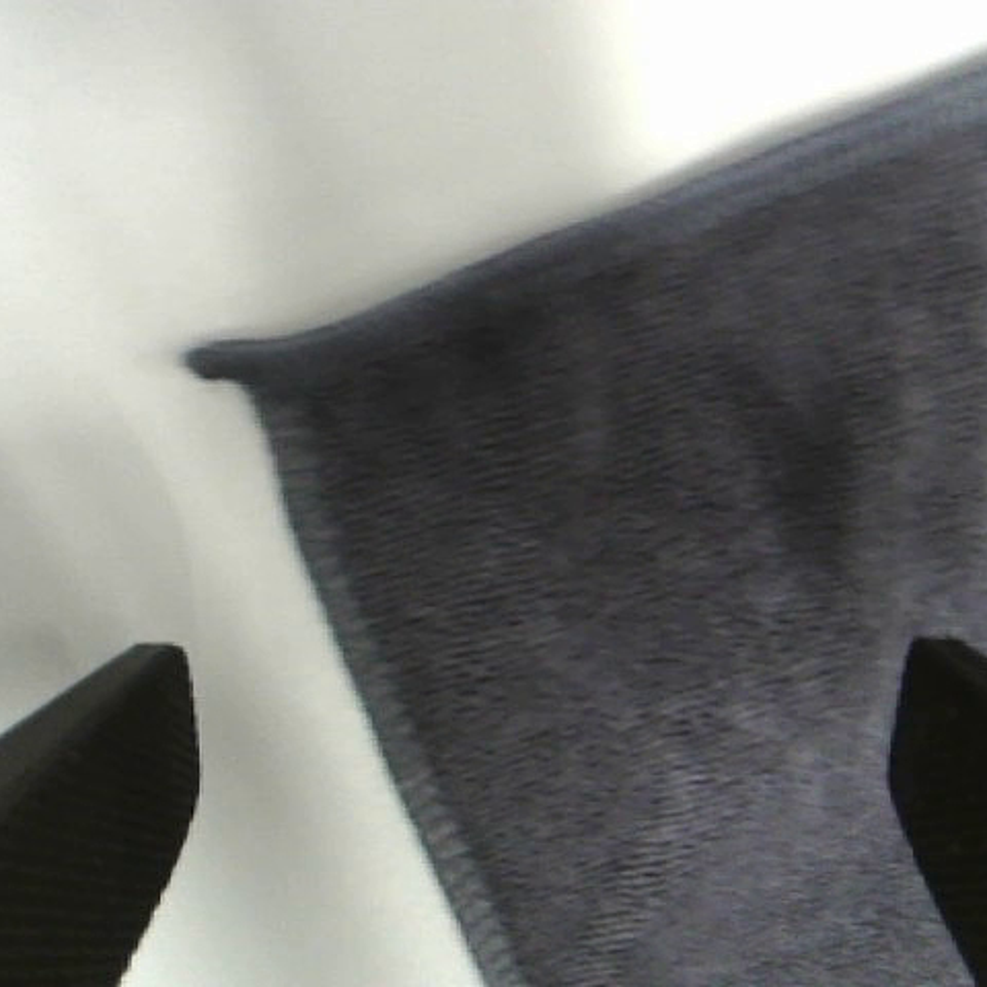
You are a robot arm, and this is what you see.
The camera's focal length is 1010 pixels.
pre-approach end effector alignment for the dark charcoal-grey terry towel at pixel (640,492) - Right 0.014 meters, then up 0.016 meters.
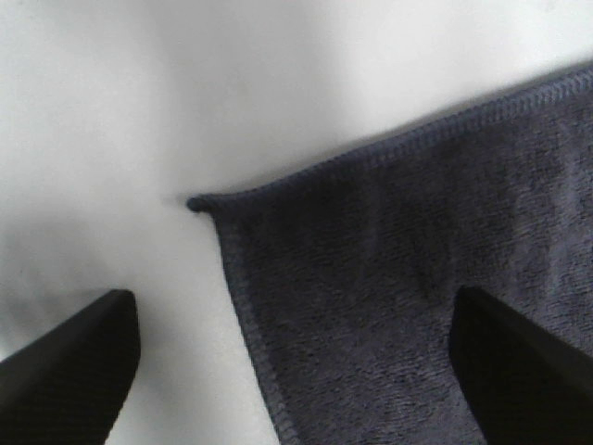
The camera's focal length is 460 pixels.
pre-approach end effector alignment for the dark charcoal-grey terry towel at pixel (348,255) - Right 0.015 meters, then up 0.013 meters.
